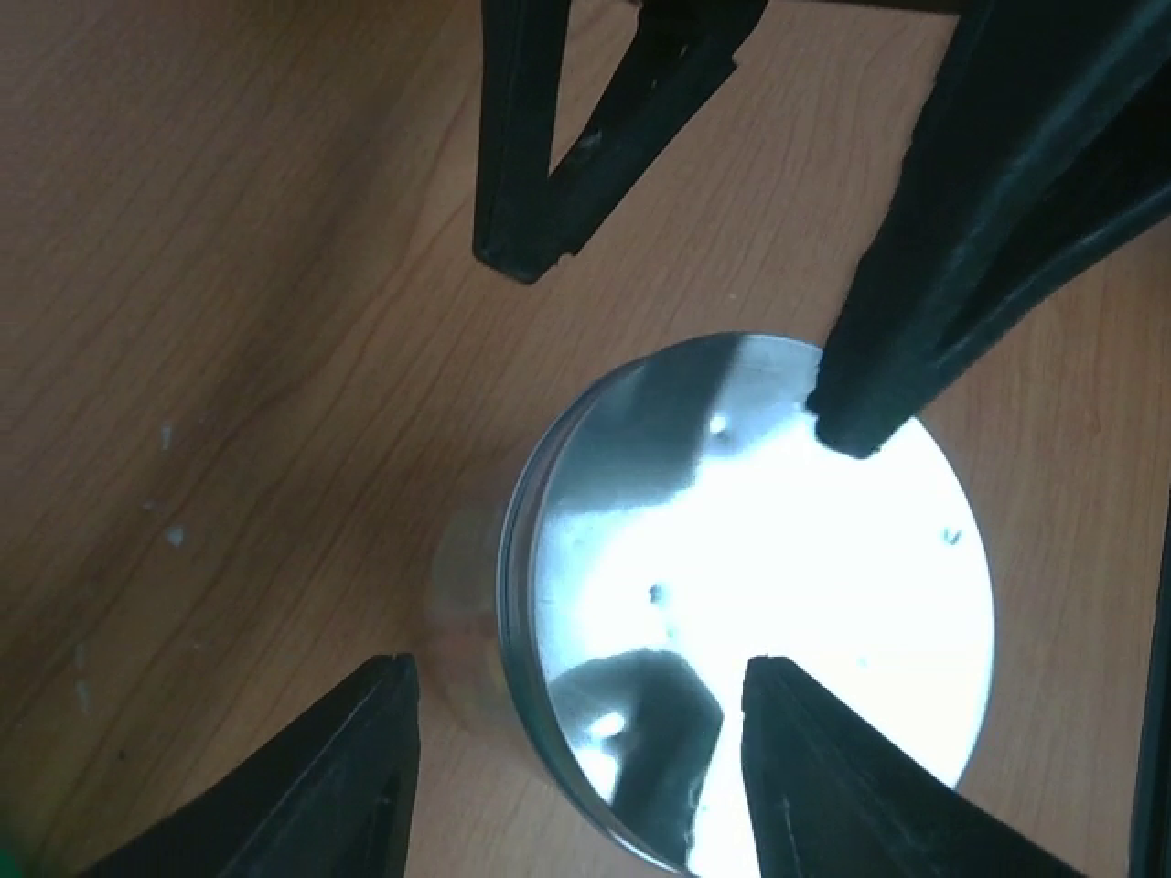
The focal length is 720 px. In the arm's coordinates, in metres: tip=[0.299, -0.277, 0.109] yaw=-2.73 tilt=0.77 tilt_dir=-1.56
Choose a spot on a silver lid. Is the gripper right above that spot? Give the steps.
Silver lid: pixel (688, 538)
Spot straight below the gripper: (584, 700)
Gap right in the picture ≈ 0.016 m
Gap up in the picture ≈ 0.022 m
Picture right, in the arm's axes = (cos(yaw), sin(yaw)) = (cos(-2.73), sin(-2.73)) = (-0.916, -0.400)
Picture up, in the arm's axes = (-sin(yaw), cos(yaw)) = (0.400, -0.916)
Move = gap right × picture right + gap up × picture up = 0.016 × (-0.916, -0.400) + 0.022 × (0.400, -0.916) = (-0.006, -0.027) m
New position = tip + move = (0.299, -0.277) + (-0.006, -0.027) = (0.293, -0.304) m
Distance to move = √((-0.006)² + (-0.027)²) = 0.028 m
Lined up (within 0.02 m)? 0.028 ≥ 0.02, so no
